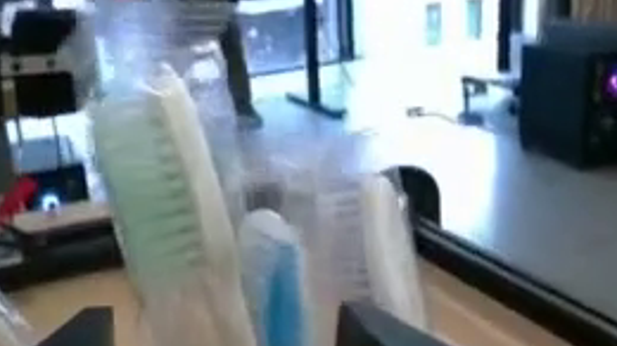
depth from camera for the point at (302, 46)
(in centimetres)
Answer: Somewhere near 465.8 centimetres.
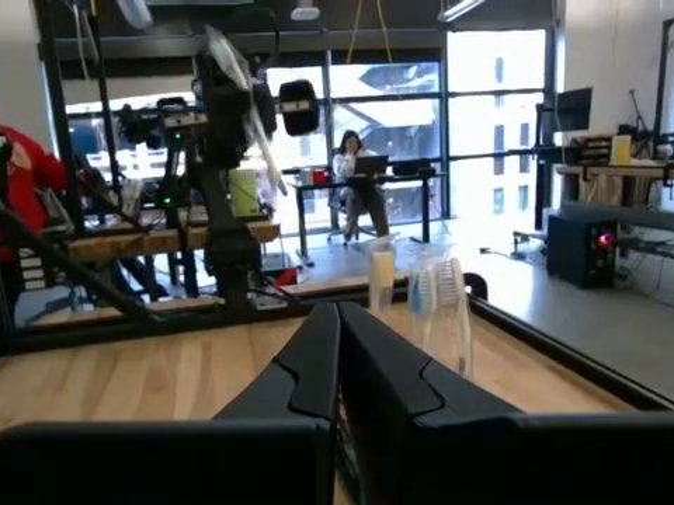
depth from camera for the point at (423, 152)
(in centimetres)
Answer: Somewhere near 491.7 centimetres.
